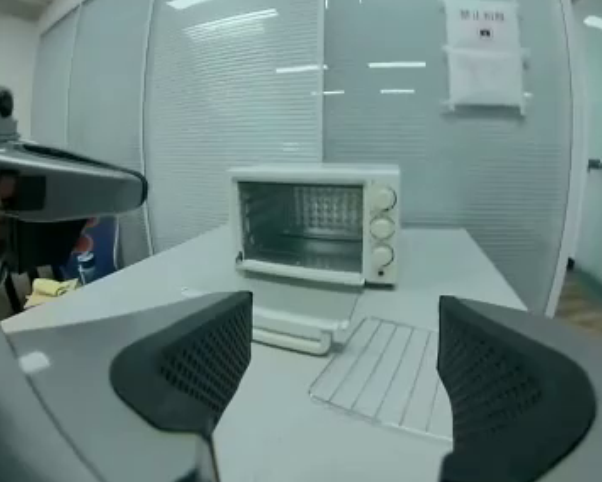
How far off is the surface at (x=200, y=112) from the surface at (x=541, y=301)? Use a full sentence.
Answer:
The direct distance between the surface at (x=541, y=301) and the surface at (x=200, y=112) works out to 74.1 inches.
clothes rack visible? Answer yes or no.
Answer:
No.
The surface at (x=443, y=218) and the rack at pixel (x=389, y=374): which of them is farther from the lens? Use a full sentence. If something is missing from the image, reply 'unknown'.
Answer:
Between the surface at (x=443, y=218) and the rack at pixel (x=389, y=374), the one lying at greater depth is the surface at (x=443, y=218).
